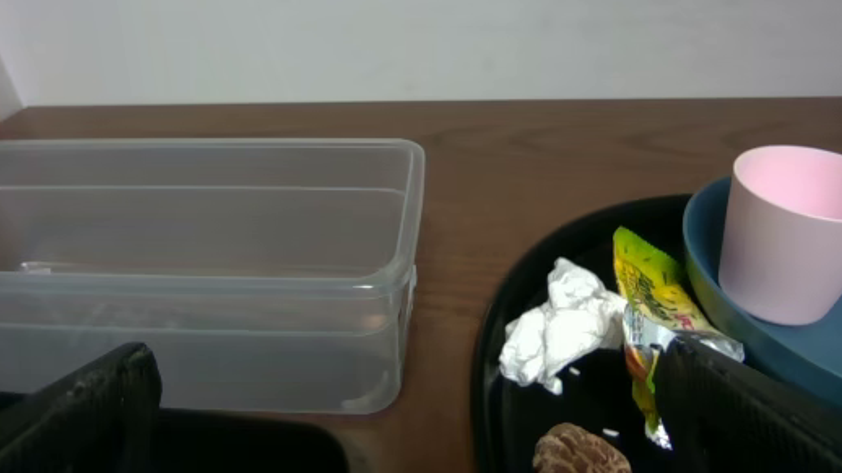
The round tray seen at (519, 413) sits 19 centimetres from the gripper's fingertips.
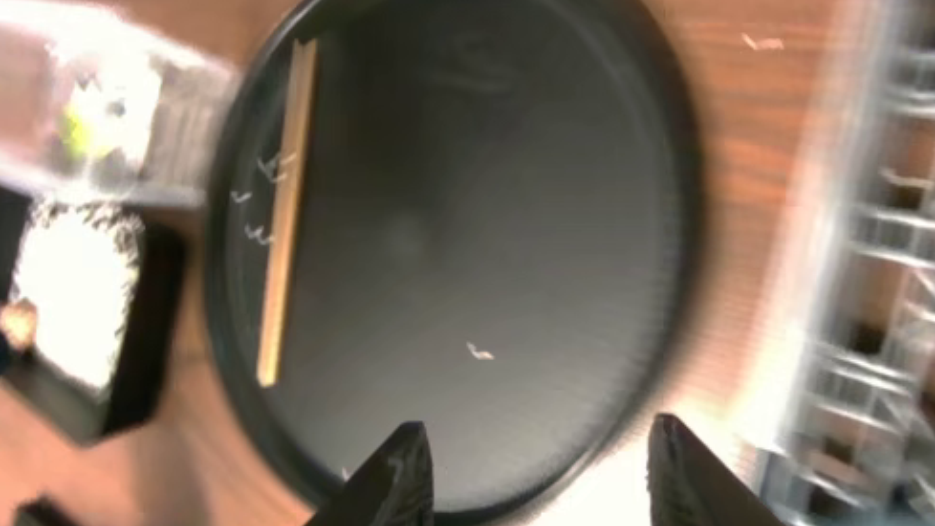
The chopstick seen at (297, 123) sits 40 centimetres from the gripper's fingertips.
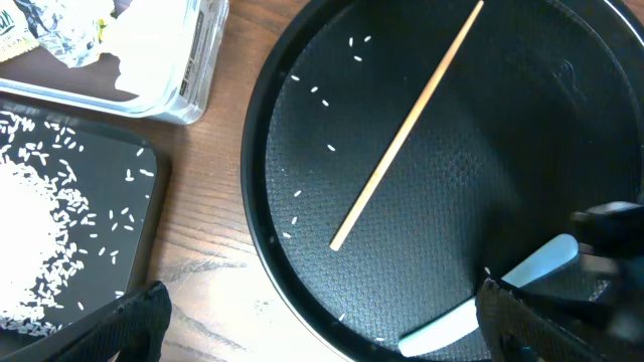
The chopstick sits 20 centimetres from the gripper's fingertips.
